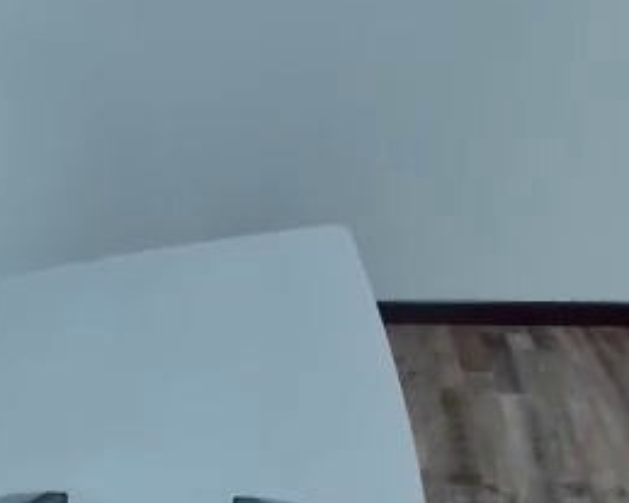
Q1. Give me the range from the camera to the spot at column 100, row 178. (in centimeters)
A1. about 76.9 centimeters

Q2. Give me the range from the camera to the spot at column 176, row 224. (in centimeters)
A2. about 111.9 centimeters

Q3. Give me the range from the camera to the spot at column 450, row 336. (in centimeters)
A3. about 143.4 centimeters

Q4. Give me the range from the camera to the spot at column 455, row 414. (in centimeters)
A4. about 108.1 centimeters

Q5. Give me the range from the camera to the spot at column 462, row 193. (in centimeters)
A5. about 119.8 centimeters

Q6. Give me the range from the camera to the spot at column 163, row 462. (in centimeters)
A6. about 12.7 centimeters

